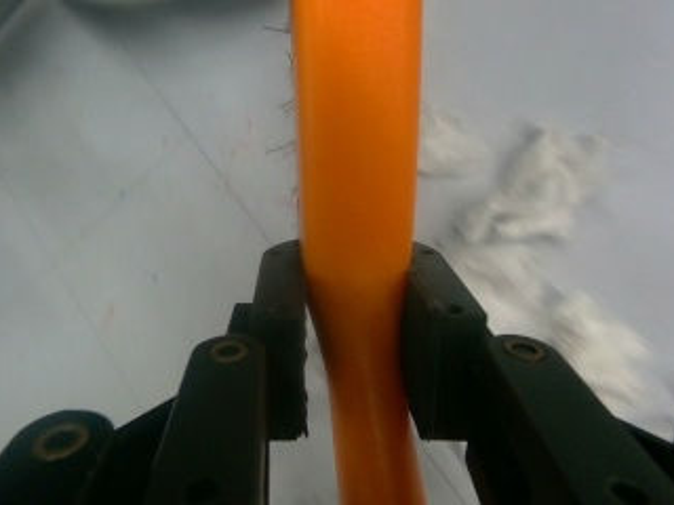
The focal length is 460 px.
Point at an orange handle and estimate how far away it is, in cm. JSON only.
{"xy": [354, 36], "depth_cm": 8.0}
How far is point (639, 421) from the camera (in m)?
0.148
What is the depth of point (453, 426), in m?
0.079
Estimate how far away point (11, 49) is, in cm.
22.6
